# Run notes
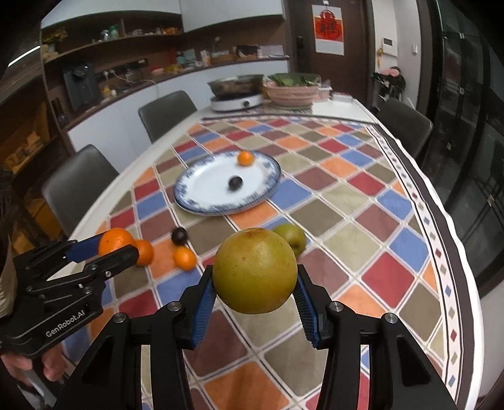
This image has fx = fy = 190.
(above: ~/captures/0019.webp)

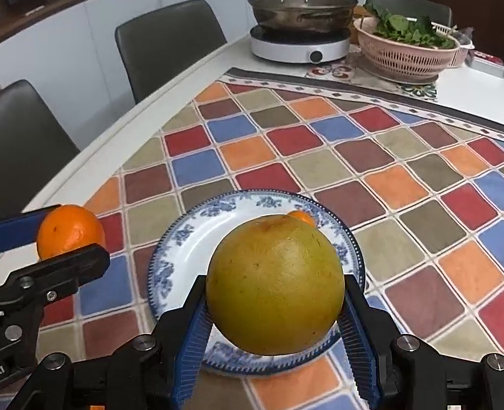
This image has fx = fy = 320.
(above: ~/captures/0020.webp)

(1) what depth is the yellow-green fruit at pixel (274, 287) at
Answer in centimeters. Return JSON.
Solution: {"estimate_cm": 8.4}
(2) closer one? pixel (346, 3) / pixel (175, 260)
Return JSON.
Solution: {"estimate": "pixel (175, 260)"}
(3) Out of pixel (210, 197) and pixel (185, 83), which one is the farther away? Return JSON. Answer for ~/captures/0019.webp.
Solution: {"estimate": "pixel (185, 83)"}
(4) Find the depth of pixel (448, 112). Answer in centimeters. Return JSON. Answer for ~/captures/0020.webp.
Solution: {"estimate_cm": 50.7}
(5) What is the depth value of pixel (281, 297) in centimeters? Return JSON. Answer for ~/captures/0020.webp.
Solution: {"estimate_cm": 8.4}
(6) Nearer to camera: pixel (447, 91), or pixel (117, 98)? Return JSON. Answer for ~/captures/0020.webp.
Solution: {"estimate": "pixel (447, 91)"}
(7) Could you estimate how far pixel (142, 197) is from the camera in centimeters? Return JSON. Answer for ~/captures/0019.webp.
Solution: {"estimate_cm": 39.1}
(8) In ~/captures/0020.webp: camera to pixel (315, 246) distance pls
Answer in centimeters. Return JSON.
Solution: {"estimate_cm": 9.0}
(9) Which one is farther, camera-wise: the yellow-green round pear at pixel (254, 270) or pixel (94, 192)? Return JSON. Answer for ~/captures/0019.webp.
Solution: {"estimate": "pixel (94, 192)"}
